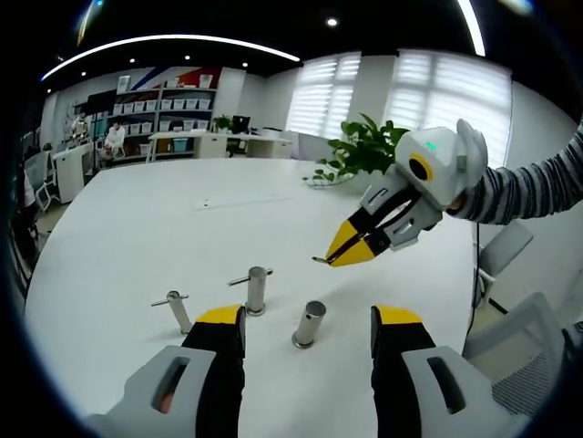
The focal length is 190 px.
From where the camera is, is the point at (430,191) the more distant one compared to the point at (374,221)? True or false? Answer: false
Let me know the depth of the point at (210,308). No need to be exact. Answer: 20 cm
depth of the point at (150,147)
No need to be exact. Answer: 198 cm
